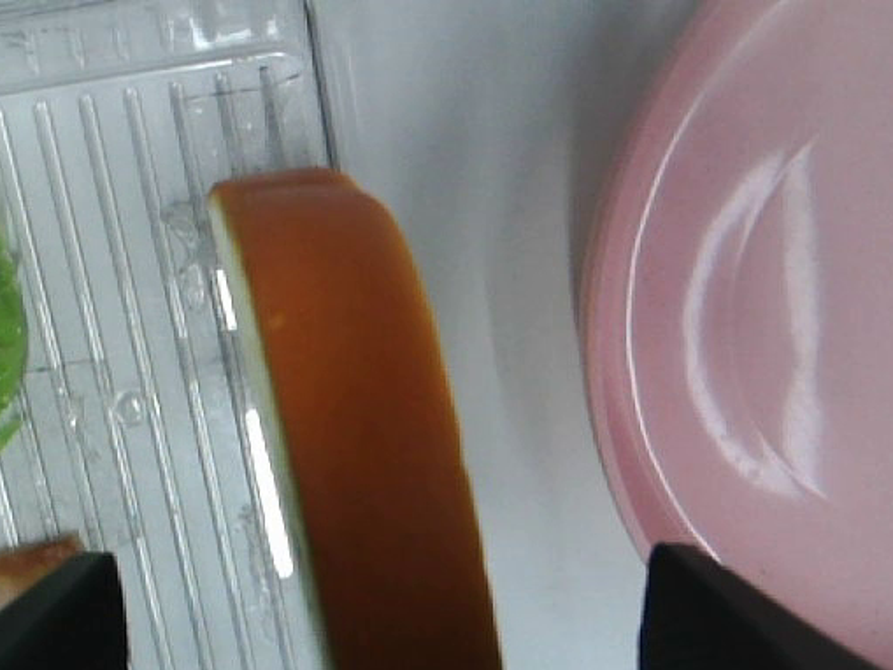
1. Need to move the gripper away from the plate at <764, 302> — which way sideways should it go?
Left
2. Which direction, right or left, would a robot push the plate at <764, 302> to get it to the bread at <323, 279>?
Left
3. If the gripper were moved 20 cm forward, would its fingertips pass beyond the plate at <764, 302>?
Yep
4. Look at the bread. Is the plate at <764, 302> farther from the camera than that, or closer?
Farther
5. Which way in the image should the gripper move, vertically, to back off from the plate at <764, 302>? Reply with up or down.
Down
